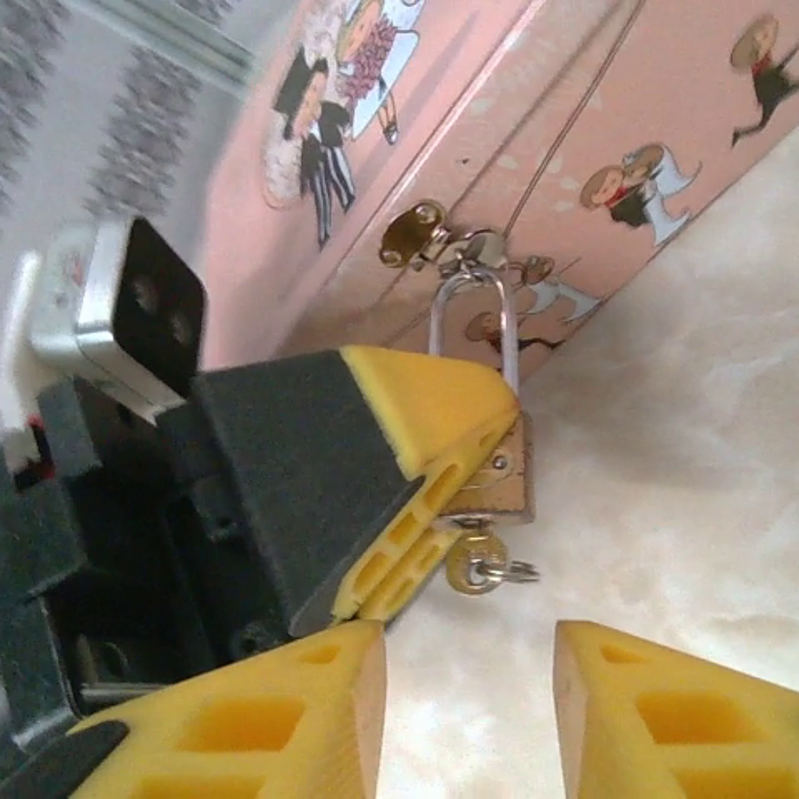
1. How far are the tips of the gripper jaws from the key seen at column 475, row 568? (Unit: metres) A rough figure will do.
0.05 m
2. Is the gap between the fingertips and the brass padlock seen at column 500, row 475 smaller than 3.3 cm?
no
